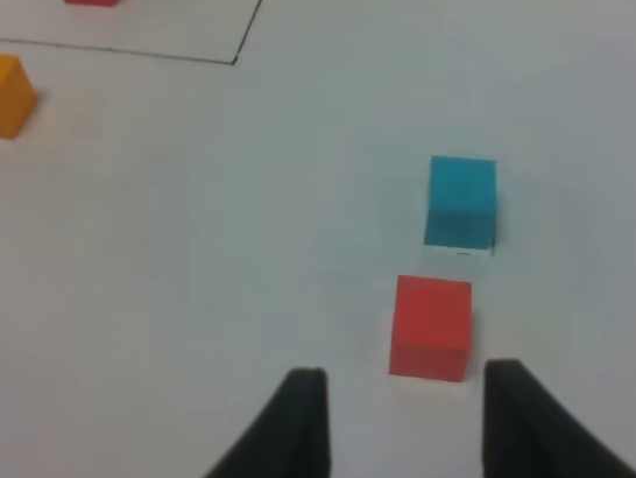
- Which direction, right or left, is a sideways-moving arm going if it passes over the orange block at <21, 103> before the red block at <431, 338>?
[1] left
[2] right
- 2
- Imagine looking back at the camera from the far side of the scene. Would the orange block at <21, 103> be on your right or left compared to the blue block at <461, 216>?
[1] right
[2] left
- 1
- Turning the photo upside down by flipping it top to bottom, on which side would the red block at <431, 338> appear, right or left?
[1] left
[2] right
- 2
